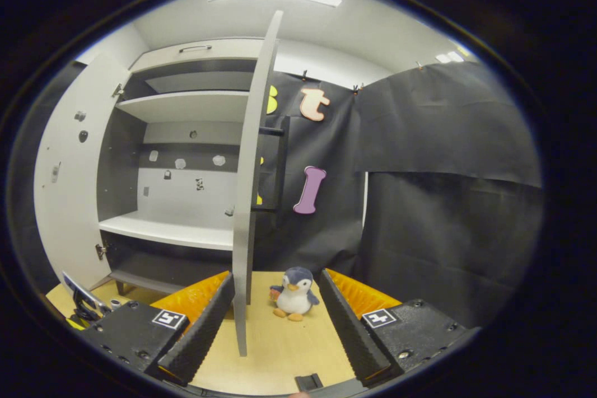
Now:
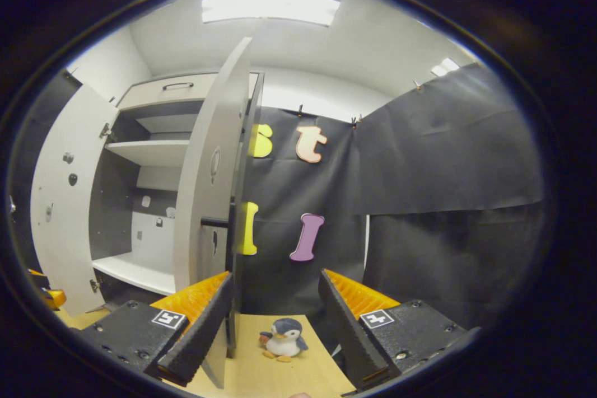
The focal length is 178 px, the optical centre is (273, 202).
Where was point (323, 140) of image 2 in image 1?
[326, 101]
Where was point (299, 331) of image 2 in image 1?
[310, 282]
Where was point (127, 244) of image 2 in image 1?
[134, 202]
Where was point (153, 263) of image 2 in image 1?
[162, 218]
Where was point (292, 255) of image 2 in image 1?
[296, 207]
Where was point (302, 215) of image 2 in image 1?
[305, 168]
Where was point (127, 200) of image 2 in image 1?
[134, 157]
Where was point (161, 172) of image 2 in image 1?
[168, 127]
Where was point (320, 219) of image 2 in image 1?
[322, 173]
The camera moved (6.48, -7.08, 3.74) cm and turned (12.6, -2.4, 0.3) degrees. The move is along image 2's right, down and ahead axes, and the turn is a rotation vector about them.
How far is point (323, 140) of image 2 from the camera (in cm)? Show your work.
In image 1: (326, 101)
Lens distortion: too large to triangulate
Depth: about 100.4 cm
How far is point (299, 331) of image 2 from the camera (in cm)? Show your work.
In image 1: (310, 282)
Lens distortion: too large to triangulate
Depth: about 40.2 cm
